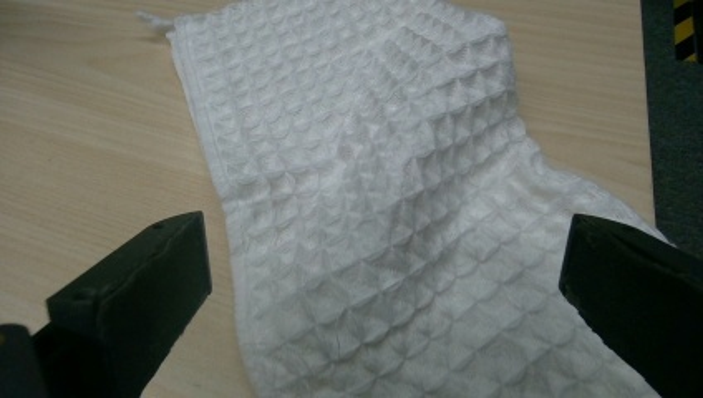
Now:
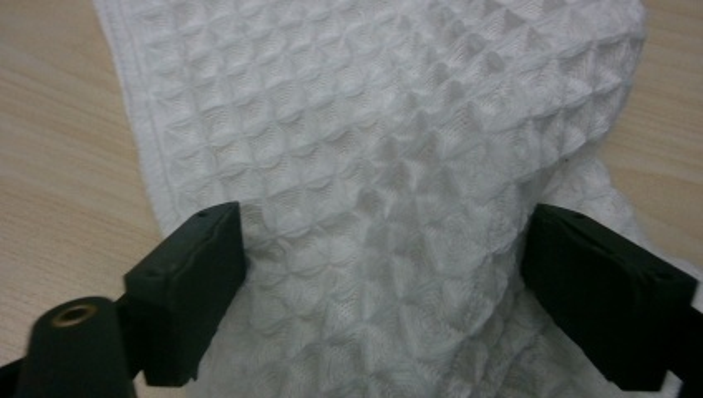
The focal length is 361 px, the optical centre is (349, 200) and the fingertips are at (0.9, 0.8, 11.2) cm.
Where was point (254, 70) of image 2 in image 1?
[273, 84]
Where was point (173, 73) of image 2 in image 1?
[221, 90]
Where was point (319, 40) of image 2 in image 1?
[314, 66]
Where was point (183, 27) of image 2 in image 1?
[227, 64]
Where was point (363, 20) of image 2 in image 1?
[342, 53]
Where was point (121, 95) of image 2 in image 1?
[188, 105]
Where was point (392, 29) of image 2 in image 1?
[361, 57]
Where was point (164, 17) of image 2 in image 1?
[216, 59]
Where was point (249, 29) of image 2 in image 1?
[269, 62]
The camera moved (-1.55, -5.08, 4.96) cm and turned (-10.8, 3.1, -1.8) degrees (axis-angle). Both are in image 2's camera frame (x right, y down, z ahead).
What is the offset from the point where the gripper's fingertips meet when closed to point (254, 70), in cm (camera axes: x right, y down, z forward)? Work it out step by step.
Same point in image 1: (273, 84)
Lens distortion: small
With the camera's turn undone = (273, 84) rotated by (10.8, -3.1, 1.8) degrees = (250, -2)
Disparity in y = -2 - 70 = -72 px
Pixels from centre = -2 - 200 = -202 px
Depth = (focal length * move down - pixels from centre * move ahead) / disparity = (361 * (-5.08) - (-202) * 4.96) / (-72) = (-1833.88 - (-1001.92)) / (-72) = -831.96 / (-72) = 11.6 cm
Right of the camera = (x - centre x) * depth / focal length = (254 - 349) * 11.6 / 361 = -3.1 cm
Down from the camera = (y - centre y) * depth / focal length = (70 - 200) * 11.6 / 361 = -4.2 cm
Offset = (right, down, depth) - fingertips = (-3.1, -4.2, 11.6) - (0.9, 0.8, 11.2) = (-4.0, -5.0, 0.4) cm
Would the fingertips close on that exact spot? no
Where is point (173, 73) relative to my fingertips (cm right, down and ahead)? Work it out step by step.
Same point in image 1: (221, 90)
Lens distortion: small
With the camera's turn undone = (221, 90) rotated by (10.8, -3.1, 1.8) degrees = (192, 2)
Disparity in y = 2 - 73 = -71 px
Pixels from centre = 2 - 200 = -198 px
Depth = (focal length * move down - pixels from centre * move ahead) / disparity = (361 * (-5.08) - (-198) * 4.96) / (-71) = (-1833.88 - (-982.08)) / (-71) = -851.8 / (-71) = 12.0 cm
Right of the camera = (x - centre x) * depth / focal length = (173 - 349) * 12.0 / 361 = -5.9 cm
Down from the camera = (y - centre y) * depth / focal length = (73 - 200) * 12.0 / 361 = -4.2 cm
Offset = (right, down, depth) - fingertips = (-5.9, -4.2, 12.0) - (0.9, 0.8, 11.2) = (-6.8, -5.0, 0.8) cm
Would the fingertips close on that exact spot? no
